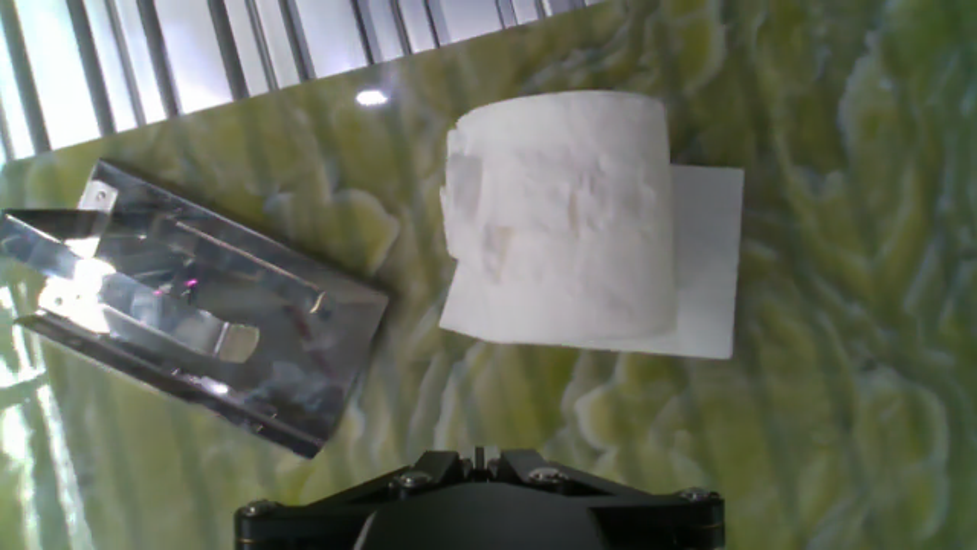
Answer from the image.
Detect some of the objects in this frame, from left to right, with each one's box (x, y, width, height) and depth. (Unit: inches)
- shiny metal bracket: [0, 162, 388, 295]; 12.0 in
- white paper sheet: [440, 167, 303, 192]; 15.7 in
- white toilet paper roll: [441, 92, 235, 250]; 11.8 in

